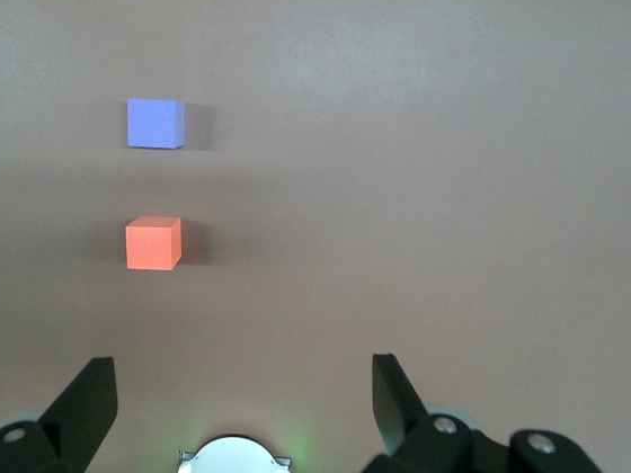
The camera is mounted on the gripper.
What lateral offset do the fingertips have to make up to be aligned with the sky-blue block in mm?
left 135mm
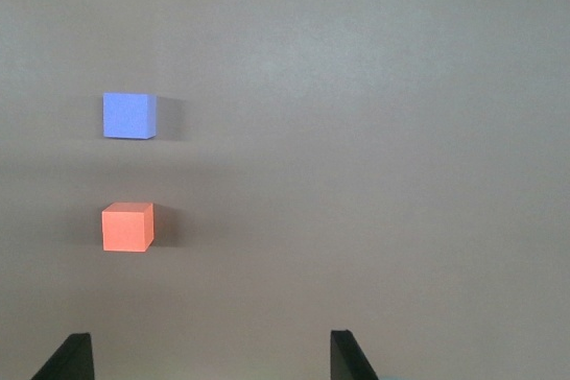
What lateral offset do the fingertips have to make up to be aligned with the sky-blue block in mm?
left 134mm
